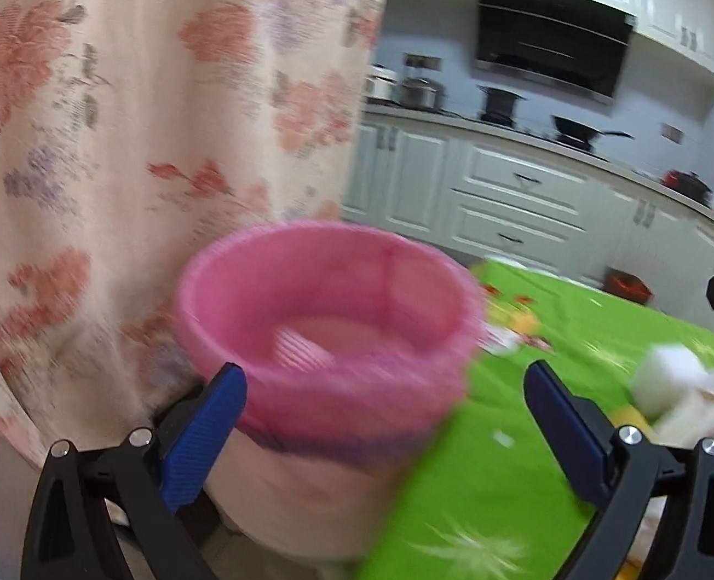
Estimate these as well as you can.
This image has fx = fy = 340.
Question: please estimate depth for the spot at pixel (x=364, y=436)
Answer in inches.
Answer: approximately 7.1 in

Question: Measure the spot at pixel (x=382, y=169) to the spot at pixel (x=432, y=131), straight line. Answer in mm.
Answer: approximately 350 mm

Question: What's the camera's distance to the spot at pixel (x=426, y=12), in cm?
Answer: approximately 165.1 cm

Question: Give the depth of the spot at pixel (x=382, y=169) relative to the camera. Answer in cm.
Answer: approximately 175.4 cm

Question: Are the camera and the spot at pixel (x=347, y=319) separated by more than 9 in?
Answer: yep

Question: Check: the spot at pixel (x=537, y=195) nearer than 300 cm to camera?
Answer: yep

